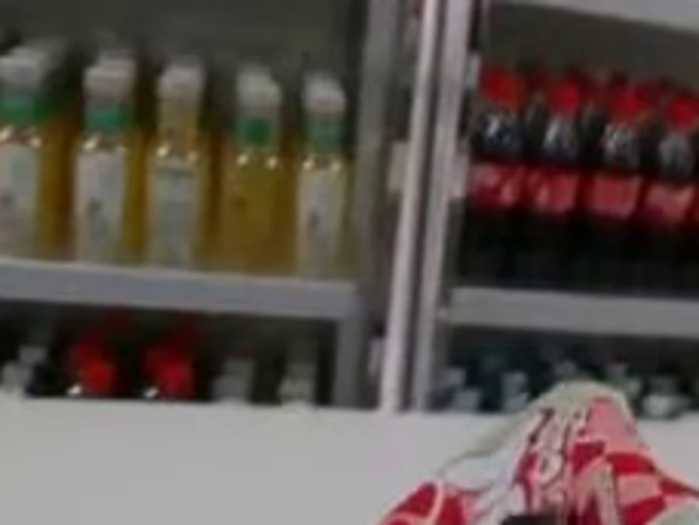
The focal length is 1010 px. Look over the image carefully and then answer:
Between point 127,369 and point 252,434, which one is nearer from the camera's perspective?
point 252,434

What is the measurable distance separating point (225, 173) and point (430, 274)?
25.1cm

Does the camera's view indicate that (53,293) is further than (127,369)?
No

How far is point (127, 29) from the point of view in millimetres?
1367

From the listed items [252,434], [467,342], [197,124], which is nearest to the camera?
[252,434]

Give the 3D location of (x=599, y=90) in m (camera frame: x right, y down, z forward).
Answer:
(0.324, -0.224, 1.285)

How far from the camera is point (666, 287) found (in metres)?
1.173

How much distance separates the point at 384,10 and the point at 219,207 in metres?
0.268

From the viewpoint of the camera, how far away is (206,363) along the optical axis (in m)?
1.267

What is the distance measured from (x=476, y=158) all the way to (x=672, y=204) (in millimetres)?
242

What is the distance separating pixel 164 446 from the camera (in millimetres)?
522

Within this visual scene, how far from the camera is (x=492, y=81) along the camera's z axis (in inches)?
44.49

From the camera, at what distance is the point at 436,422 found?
57.4 centimetres

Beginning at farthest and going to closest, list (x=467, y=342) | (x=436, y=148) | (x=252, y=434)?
(x=467, y=342) > (x=436, y=148) > (x=252, y=434)

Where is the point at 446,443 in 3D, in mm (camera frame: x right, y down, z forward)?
(53, 97, 547)

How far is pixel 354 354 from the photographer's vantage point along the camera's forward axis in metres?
1.110

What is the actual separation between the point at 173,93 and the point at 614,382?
25.11 inches

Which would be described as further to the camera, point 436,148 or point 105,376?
point 105,376

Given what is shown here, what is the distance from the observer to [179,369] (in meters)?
1.144

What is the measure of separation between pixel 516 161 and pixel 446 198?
16.6cm

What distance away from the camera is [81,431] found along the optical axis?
530 mm

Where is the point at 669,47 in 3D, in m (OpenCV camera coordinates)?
(0.468, -0.317, 1.435)

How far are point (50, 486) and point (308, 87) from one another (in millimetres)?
701
